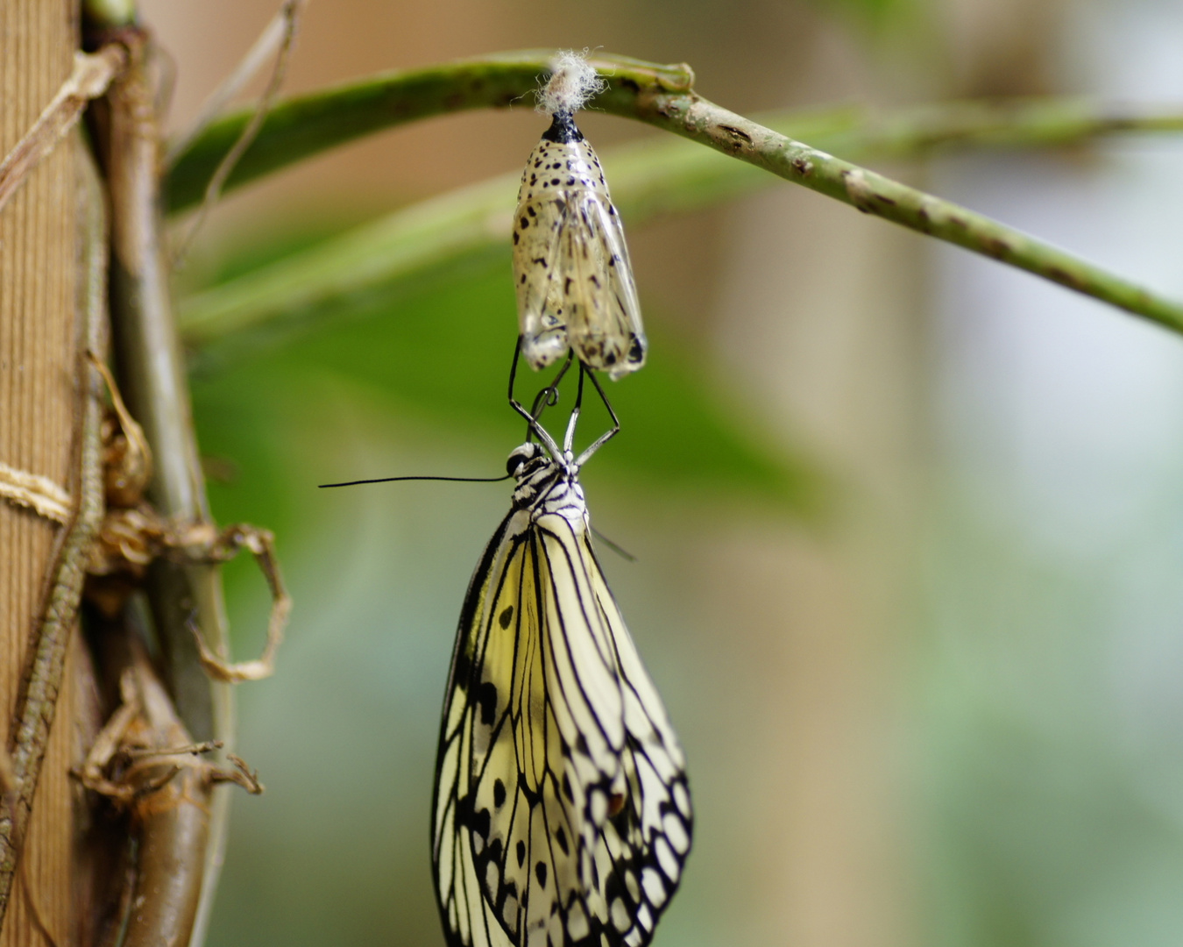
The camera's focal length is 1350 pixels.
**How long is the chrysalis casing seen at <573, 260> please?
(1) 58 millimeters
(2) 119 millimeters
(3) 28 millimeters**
3

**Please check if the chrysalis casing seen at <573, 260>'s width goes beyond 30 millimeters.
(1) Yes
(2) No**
2

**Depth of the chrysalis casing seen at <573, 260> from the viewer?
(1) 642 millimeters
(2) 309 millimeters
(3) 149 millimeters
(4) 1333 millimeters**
3

